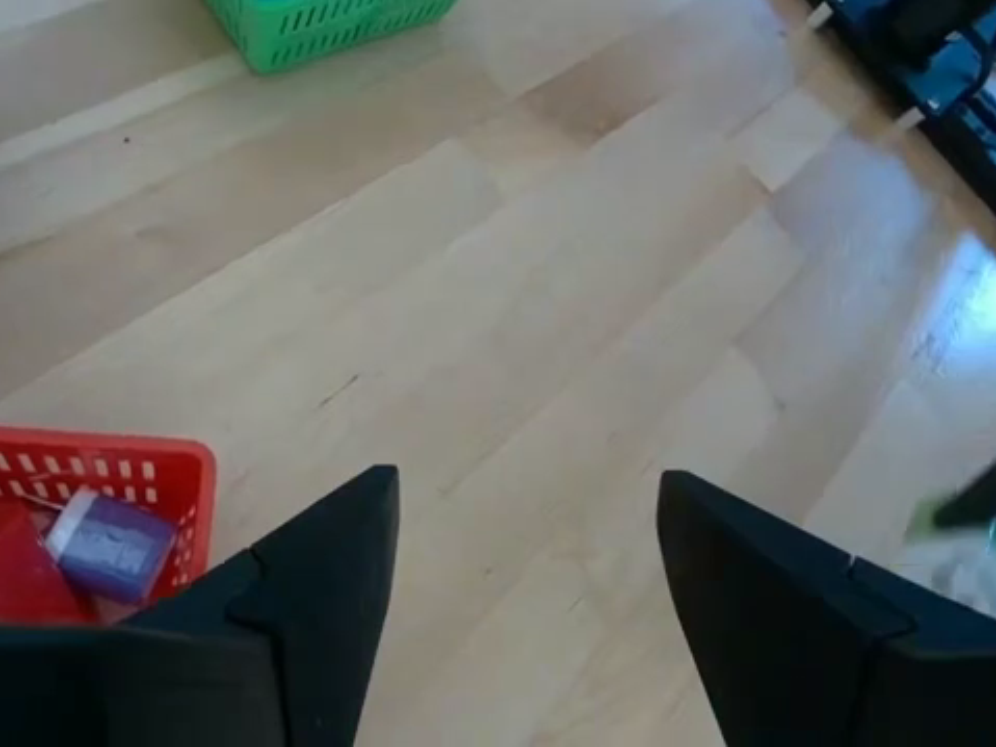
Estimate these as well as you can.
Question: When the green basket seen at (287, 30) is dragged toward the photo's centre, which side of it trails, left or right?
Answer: left

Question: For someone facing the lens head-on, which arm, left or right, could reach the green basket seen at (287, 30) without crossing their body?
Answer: right

